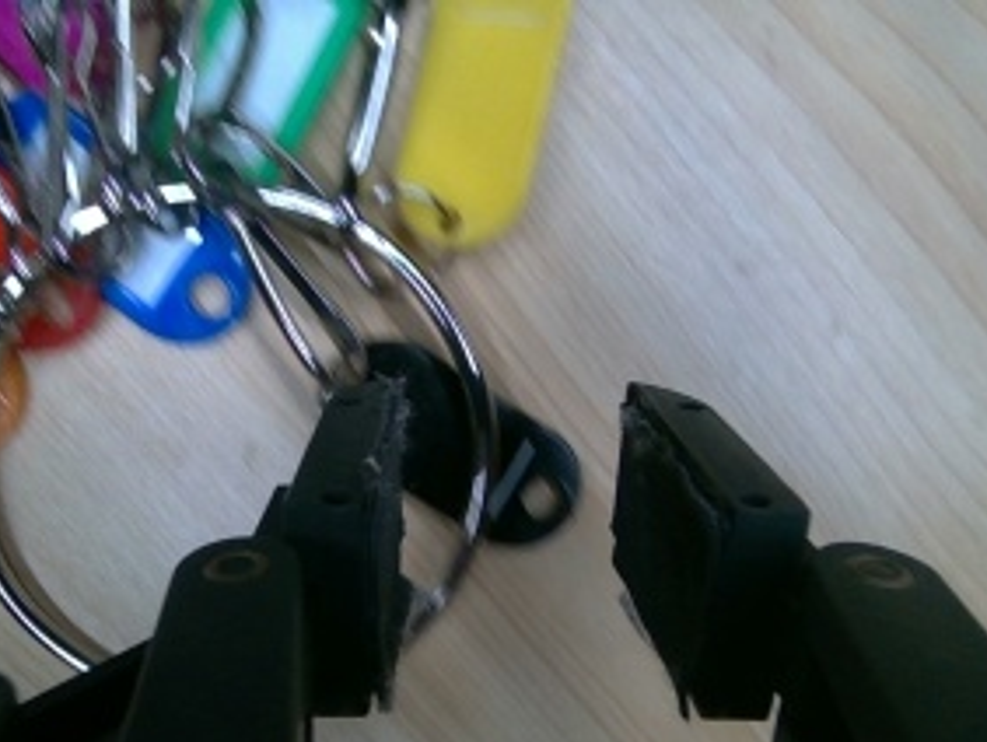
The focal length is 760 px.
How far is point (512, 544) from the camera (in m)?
0.132
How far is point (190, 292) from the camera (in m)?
0.121
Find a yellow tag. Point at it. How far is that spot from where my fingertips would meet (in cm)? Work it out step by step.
Where the fingertips would meet: pixel (510, 463), depth ≈ 11.2 cm
Yellow tag: pixel (495, 40), depth ≈ 11.5 cm
Ahead = object depth - fingertip depth = 11.5 - 11.2 = 0.3 cm
Right of the fingertips ≈ -0.2 cm
Down from the fingertips ≈ -6.4 cm
Distance = sqrt(ahead^2 + right^2 + down^2) = sqrt(0.3^2 + (-0.2)^2 + (-6.4)^2) = 6.4 cm
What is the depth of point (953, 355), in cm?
13.7
